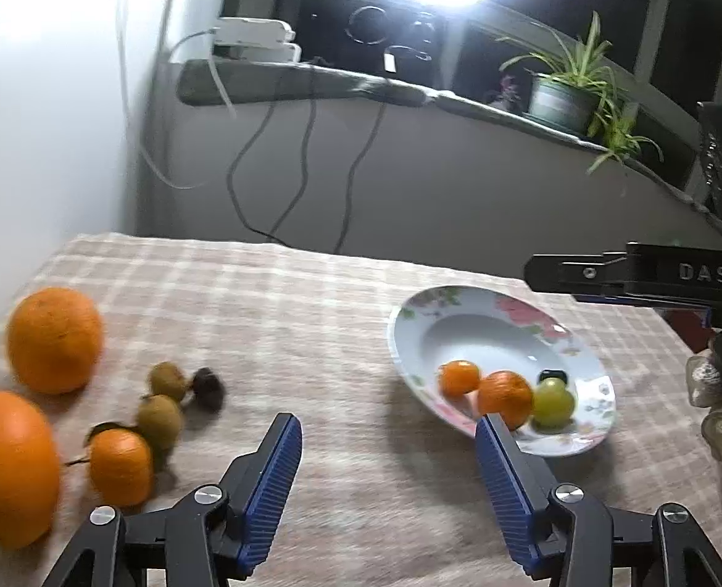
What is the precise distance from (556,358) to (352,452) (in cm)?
19.0

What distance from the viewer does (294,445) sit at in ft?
0.358

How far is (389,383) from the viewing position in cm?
25.4

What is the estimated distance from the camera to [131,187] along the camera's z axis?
52.3 centimetres

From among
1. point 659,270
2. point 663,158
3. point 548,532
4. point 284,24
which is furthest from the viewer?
point 663,158

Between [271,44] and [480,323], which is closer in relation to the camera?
[480,323]

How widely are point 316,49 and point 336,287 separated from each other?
1.225m

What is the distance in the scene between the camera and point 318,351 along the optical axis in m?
0.269

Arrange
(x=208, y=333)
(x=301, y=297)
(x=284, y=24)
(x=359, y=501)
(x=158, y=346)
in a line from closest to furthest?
(x=359, y=501) → (x=158, y=346) → (x=208, y=333) → (x=301, y=297) → (x=284, y=24)

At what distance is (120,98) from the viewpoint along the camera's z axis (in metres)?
0.410

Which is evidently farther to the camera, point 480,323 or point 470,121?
point 470,121

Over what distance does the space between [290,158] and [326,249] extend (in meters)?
0.190

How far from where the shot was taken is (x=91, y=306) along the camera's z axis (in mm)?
202

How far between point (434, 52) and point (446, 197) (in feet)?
1.007

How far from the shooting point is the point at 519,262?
0.751 m

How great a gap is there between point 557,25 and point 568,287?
156.3 centimetres

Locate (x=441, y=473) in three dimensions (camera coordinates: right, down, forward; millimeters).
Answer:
(45, 102, 194)

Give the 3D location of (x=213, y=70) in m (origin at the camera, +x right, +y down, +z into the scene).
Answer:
(-0.236, -0.354, 0.491)

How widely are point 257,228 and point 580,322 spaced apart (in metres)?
0.525

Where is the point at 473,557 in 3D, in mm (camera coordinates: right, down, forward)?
(54, 130, 149)

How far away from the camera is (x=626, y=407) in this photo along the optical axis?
10.44 inches

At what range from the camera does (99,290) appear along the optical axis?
0.276 metres

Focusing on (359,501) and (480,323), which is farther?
(480,323)
